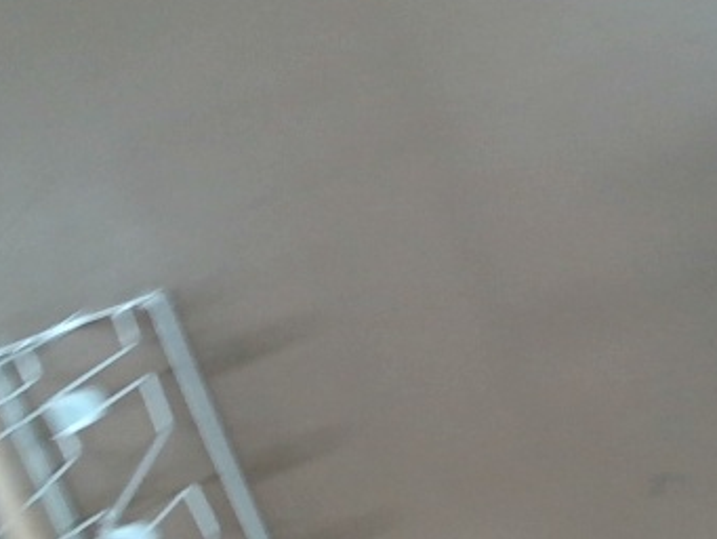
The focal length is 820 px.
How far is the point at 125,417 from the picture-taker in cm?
60.7

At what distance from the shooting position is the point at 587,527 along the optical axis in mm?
605

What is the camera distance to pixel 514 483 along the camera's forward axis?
603 mm

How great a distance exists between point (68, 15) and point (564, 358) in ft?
1.39

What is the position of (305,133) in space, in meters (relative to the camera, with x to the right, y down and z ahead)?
(-0.035, -0.094, 0.584)

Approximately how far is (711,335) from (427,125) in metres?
0.26

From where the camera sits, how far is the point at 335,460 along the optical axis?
1.990ft

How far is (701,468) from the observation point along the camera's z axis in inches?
23.52

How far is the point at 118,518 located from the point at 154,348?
5.27 inches

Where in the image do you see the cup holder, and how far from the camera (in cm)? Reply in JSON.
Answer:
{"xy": [89, 470], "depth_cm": 61.3}

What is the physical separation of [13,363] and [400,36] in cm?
36.1

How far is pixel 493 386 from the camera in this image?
597 millimetres

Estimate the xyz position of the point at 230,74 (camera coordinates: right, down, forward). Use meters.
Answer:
(-0.087, -0.134, 0.581)

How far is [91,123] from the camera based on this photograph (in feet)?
1.93

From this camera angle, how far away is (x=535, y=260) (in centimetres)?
58.6
